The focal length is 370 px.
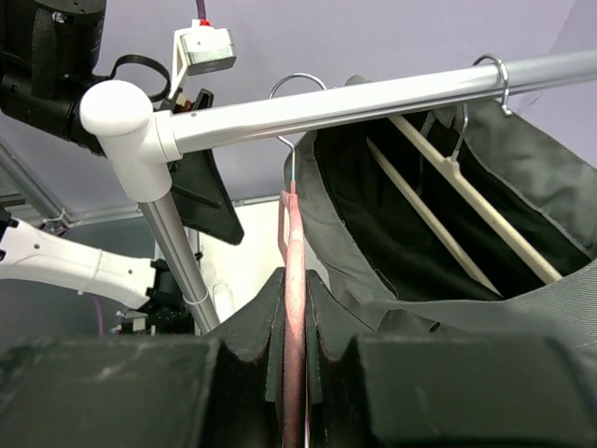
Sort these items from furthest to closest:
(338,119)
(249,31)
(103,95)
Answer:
1. (249,31)
2. (338,119)
3. (103,95)

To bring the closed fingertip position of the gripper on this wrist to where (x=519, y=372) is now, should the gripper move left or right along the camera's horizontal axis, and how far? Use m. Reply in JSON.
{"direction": "right", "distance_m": 0.022}

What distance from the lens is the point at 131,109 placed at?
17.1cm

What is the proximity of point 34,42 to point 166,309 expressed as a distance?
41.4 centimetres

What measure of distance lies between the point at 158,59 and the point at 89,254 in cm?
31.3

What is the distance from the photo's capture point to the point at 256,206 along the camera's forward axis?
2.707 feet

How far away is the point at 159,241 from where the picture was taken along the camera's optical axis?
242 millimetres

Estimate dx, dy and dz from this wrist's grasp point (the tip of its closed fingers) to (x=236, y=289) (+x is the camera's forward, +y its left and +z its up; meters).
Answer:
(0.556, 0.112, -0.110)

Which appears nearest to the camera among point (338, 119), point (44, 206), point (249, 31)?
point (338, 119)

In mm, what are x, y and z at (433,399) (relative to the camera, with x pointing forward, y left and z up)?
(30, -11, -14)

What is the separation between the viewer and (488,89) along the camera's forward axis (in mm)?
227

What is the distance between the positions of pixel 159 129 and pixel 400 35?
1.851 feet

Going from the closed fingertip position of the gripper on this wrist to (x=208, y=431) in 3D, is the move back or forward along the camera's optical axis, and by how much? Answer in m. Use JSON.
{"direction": "back", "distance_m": 0.110}

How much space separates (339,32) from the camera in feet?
1.936

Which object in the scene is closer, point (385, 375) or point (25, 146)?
point (385, 375)

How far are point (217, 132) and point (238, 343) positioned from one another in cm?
13.8

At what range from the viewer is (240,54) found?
59.1 centimetres

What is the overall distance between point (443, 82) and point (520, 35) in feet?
1.967

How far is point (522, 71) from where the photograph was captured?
23.2cm

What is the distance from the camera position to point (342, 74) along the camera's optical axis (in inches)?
25.75

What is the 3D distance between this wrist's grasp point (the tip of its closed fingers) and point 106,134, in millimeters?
108

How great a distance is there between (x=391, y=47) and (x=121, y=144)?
0.577 meters

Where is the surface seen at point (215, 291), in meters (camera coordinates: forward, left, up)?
(0.685, 0.152, -0.128)

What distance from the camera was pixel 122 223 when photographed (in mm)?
803

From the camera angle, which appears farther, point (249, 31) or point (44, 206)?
point (44, 206)

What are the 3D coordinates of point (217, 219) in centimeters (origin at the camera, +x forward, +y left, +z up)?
(30.0, 6.4, 0.2)

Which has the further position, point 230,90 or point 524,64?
point 230,90
